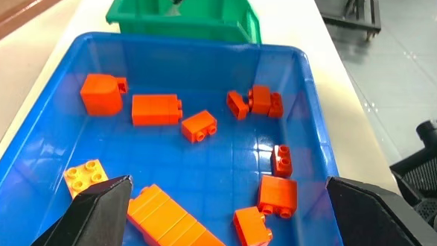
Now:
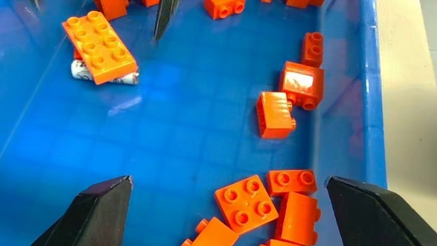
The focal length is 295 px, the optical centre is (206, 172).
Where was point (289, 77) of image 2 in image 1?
[265, 190]
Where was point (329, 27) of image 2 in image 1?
[292, 140]
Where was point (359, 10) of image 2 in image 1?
[314, 133]
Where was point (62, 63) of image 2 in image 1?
[60, 204]
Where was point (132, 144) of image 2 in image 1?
out of view
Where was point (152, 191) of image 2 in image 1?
out of view
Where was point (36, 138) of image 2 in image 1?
out of view
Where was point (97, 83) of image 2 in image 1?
hidden
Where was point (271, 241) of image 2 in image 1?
out of view
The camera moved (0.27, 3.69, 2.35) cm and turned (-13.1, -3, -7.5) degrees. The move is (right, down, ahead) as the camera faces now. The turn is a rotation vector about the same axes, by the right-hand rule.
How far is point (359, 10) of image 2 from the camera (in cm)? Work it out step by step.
Match in image 1: (314, 133)
Lens distortion: small
Without the rotation = (314, 133) rotated by (13.1, 3, 7.5) degrees = (347, 77)
Parallax in y = 77 - 10 = 67 px
Pixels from centre = 77 - 172 = -95 px
Depth = (focal length * move down - pixels from centre * move ahead) / parallax = (295 * 3.69 - (-95) * 2.35) / 67 = (1088.55 - (-223.25)) / 67 = 1311.8 / 67 = 19.6 cm
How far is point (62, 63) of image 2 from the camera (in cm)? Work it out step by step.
Match in image 1: (60, 204)
Lens distortion: small
Without the rotation = (60, 204) rotated by (13.1, 3, 7.5) degrees = (79, 118)
Parallax in y = 118 - 63 = 55 px
Pixels from centre = 118 - 172 = -54 px
Depth = (focal length * move down - pixels from centre * move ahead) / parallax = (295 * 3.69 - (-54) * 2.35) / 55 = (1088.55 - (-126.9)) / 55 = 1215.45 / 55 = 22.1 cm
